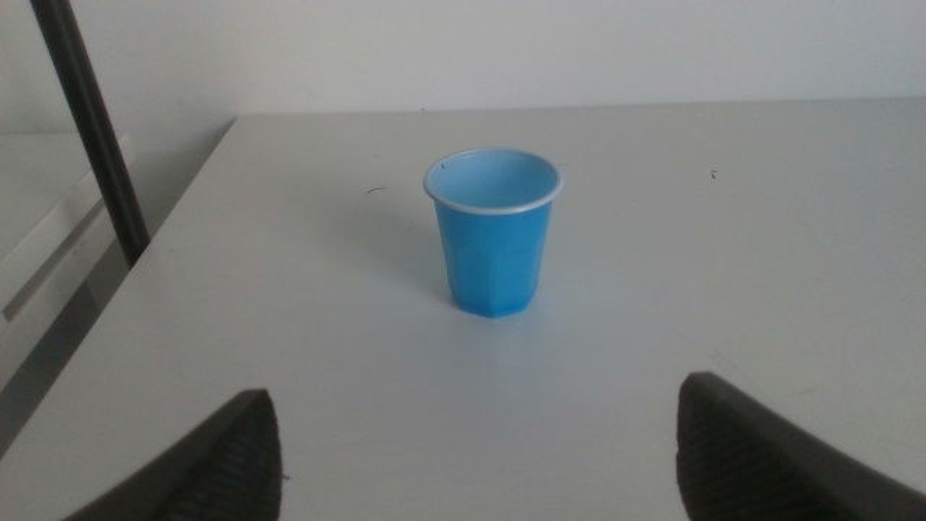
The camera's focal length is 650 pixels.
<question>How far off is the cup from whoever took this picture? (Unit: mm) Format: JSON</question>
<answer>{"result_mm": 390}</answer>
<question>Work out how long the cup is. (Unit: mm) Format: JSON</question>
<answer>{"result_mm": 97}</answer>
<question>Looking at the picture, what's the actual width of the cup? (Unit: mm) Format: JSON</question>
<answer>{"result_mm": 61}</answer>
